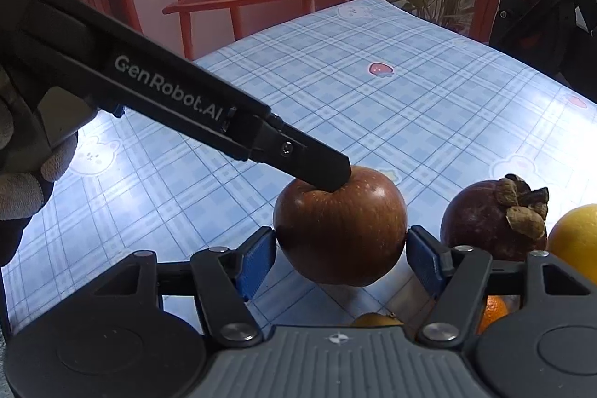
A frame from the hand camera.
If a robot used the yellow citrus's position as its estimate of where the mangosteen is, which way would that estimate be off in the image, left or right?

Right.

If the apple were pushed sideways until it fit snugly against the mangosteen, which way would it travel in the photo, left or right?

Right.

To tow the yellow citrus farther from the apple, which way should the robot drag it, right or left?

Right.

